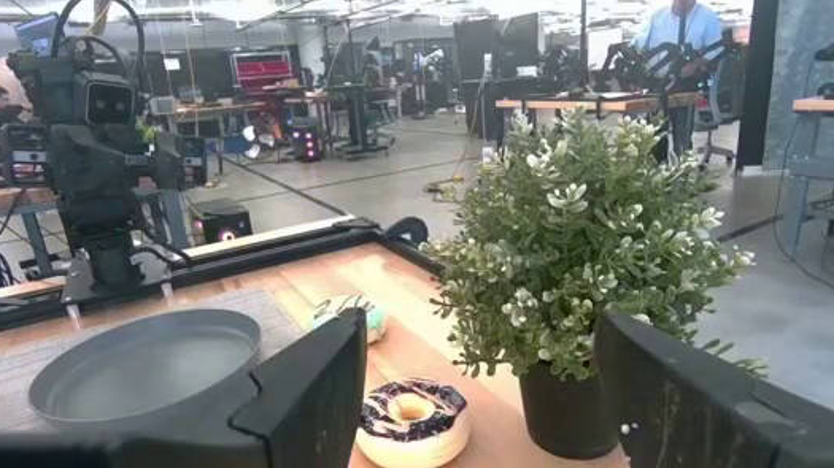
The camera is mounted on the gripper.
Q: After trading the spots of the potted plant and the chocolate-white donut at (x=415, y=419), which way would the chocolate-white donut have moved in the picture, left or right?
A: Right
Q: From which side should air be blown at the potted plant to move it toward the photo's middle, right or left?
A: Right
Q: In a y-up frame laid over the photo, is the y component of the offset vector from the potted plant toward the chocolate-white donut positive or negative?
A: Negative
